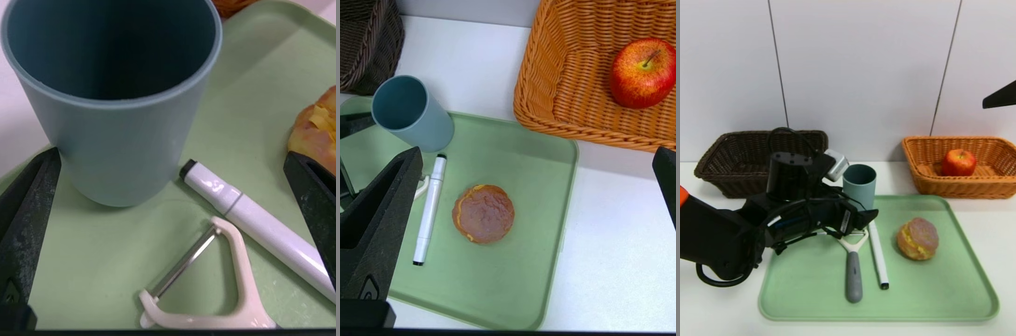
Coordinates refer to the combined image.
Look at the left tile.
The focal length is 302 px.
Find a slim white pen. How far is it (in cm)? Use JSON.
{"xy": [270, 232], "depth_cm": 16.5}
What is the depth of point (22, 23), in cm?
10.3
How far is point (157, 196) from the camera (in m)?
0.187
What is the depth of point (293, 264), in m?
0.162
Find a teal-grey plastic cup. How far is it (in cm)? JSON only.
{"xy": [126, 140], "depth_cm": 9.7}
